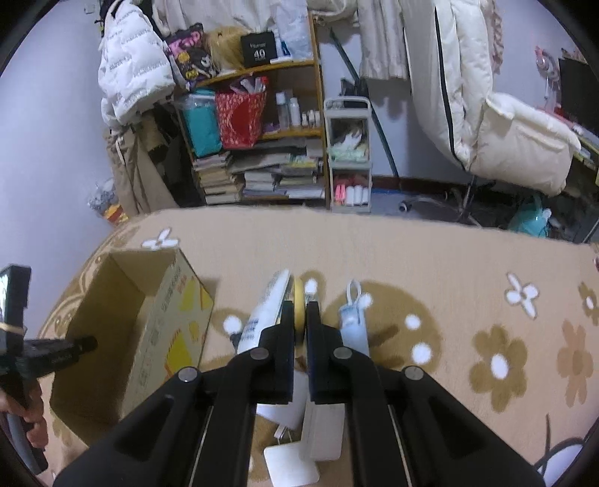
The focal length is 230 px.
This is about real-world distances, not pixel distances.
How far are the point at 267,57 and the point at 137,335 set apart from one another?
101.8 cm

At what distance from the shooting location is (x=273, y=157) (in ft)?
3.48

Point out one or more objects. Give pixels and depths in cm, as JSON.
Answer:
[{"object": "white tube", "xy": [267, 300], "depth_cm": 27.7}]

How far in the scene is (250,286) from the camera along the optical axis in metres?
0.34

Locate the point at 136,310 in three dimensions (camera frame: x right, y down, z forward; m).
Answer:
(-0.259, 0.099, 0.296)

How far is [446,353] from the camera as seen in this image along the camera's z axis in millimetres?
219

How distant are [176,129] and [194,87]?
1.111 ft

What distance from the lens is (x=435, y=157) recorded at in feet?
3.56

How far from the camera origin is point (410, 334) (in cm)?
24.8

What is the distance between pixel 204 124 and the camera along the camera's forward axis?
2.820 ft

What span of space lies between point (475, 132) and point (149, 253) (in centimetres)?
76.6

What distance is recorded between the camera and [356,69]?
86.4cm

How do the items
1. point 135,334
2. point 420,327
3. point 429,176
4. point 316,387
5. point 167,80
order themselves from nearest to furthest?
point 316,387 < point 420,327 < point 135,334 < point 167,80 < point 429,176

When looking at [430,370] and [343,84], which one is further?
[343,84]

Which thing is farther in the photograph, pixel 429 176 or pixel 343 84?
pixel 429 176

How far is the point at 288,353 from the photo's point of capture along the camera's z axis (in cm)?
7.8

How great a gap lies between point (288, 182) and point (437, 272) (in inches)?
36.69

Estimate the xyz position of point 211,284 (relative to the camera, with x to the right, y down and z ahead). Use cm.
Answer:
(-13.7, 5.6, 34.4)
